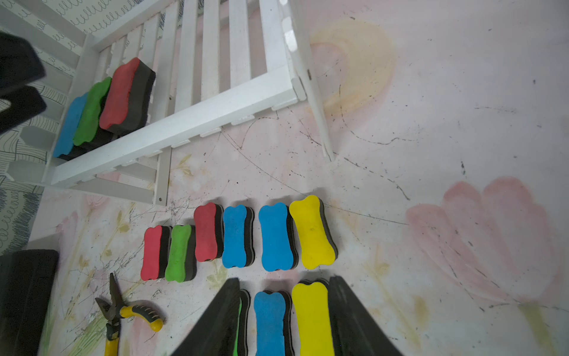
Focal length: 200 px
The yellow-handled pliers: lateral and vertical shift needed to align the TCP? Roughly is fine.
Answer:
25 cm left; 22 cm down
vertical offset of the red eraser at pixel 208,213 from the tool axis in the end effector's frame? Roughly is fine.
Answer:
8 cm down
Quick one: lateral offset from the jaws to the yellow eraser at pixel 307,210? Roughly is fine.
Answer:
3 cm right
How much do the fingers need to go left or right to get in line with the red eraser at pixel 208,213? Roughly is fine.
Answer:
10 cm left
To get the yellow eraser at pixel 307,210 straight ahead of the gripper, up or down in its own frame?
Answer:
down
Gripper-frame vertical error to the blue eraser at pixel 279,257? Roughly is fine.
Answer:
9 cm down
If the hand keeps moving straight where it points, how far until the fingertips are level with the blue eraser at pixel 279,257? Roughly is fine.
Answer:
around 10 cm
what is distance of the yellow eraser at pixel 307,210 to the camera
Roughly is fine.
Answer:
around 23 cm
